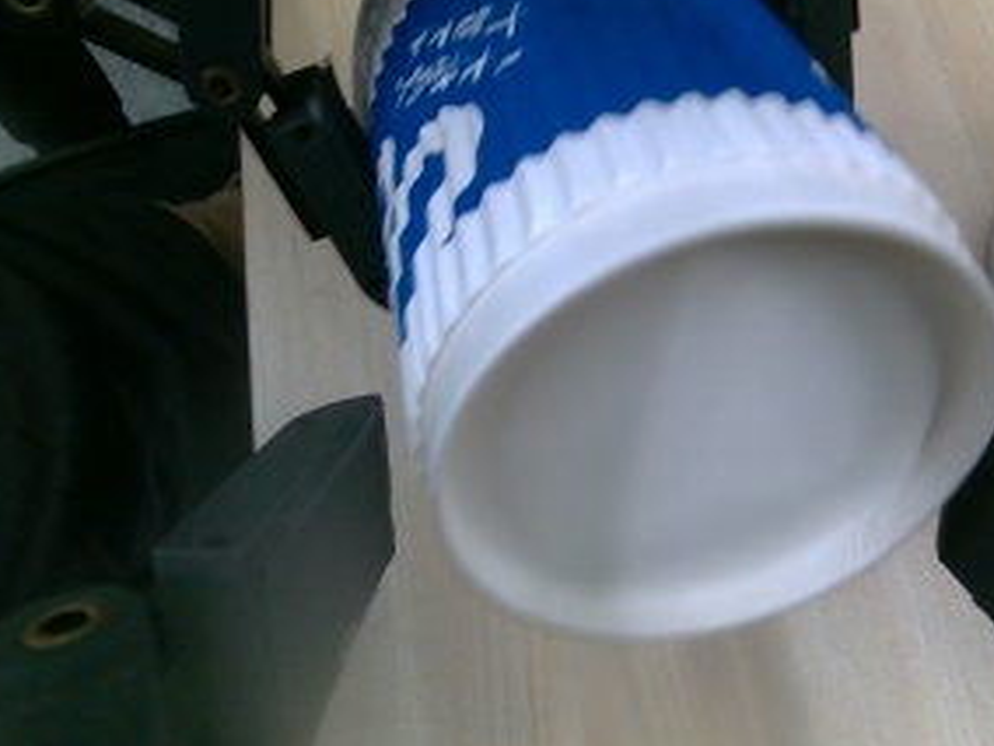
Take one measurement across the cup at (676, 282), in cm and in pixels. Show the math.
True span ≈ 5.2 cm
Endpoints: (397, 326), (961, 239)
Span in the image = √((961 - 397)² + (326 - 239)²) = 571 px
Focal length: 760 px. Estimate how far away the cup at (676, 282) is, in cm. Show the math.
Distance = focal length × true span / span in the image = 760 × 5.2 / 571 = 6.9 cm
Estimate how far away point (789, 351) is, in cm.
7.3
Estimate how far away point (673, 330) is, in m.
0.069
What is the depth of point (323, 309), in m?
0.191
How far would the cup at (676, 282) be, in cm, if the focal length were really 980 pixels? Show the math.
Distance = focal length × true span / span in the image = 980 × 5.2 / 571 = 8.9 cm
